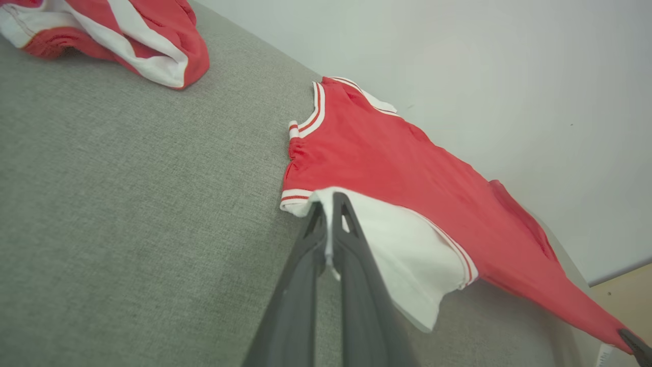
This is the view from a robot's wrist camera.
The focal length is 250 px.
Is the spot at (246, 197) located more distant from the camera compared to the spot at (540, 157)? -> no
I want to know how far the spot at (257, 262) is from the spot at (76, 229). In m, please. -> 0.096
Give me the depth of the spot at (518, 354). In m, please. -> 0.230
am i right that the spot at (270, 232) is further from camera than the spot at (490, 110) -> no
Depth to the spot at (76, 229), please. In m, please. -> 0.122
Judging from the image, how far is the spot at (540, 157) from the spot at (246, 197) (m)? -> 0.832
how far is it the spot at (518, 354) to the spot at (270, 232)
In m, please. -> 0.269
